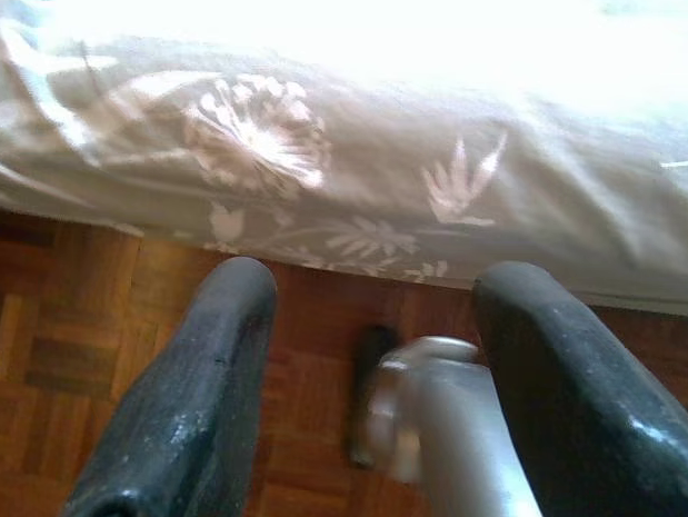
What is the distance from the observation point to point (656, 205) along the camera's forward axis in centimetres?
26.4

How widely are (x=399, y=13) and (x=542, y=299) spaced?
22.4cm

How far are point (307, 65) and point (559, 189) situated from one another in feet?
0.542

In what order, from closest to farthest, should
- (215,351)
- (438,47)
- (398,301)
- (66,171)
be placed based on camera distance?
(215,351)
(438,47)
(66,171)
(398,301)

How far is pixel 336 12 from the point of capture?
0.251 metres

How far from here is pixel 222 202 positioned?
1.025 ft

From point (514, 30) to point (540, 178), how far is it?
8.5 cm

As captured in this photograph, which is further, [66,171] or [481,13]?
[66,171]

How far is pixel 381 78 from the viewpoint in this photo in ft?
0.827

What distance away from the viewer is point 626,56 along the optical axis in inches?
9.89

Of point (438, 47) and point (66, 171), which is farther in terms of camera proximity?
point (66, 171)

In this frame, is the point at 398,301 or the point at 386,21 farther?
the point at 398,301

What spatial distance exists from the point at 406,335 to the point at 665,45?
1.681ft

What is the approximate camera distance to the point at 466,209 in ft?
0.934

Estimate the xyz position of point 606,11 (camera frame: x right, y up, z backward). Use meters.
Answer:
(0.149, 0.140, -0.252)

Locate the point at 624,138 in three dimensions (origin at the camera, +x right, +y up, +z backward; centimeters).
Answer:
(15.9, 6.8, -25.2)

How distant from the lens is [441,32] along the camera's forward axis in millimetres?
250

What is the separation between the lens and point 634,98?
0.251 m

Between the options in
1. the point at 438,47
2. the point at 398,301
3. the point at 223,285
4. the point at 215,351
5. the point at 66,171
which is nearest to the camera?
the point at 215,351

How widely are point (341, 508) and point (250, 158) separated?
0.624 metres

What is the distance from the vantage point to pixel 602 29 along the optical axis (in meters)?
0.251

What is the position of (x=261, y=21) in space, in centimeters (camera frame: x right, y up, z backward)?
(-4.7, 13.4, -25.1)
